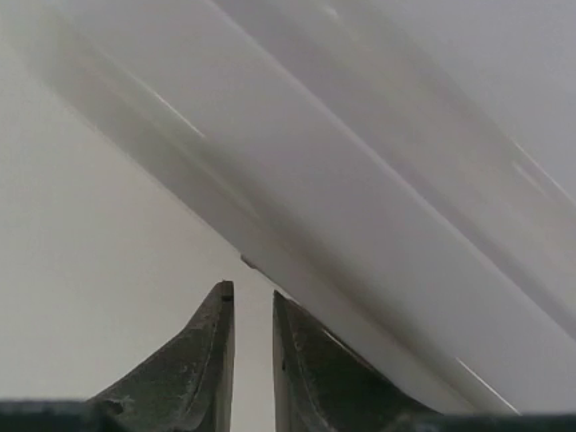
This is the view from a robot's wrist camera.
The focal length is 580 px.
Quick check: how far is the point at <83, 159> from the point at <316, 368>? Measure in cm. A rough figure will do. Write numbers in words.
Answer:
Fifteen centimetres.
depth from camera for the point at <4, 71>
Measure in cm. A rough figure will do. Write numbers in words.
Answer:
Twenty-one centimetres.
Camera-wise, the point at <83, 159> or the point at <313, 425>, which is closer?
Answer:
The point at <313, 425>.
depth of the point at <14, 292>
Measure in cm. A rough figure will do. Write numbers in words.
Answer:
Twenty centimetres.
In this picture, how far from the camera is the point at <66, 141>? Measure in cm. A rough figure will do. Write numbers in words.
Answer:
Twenty-one centimetres.
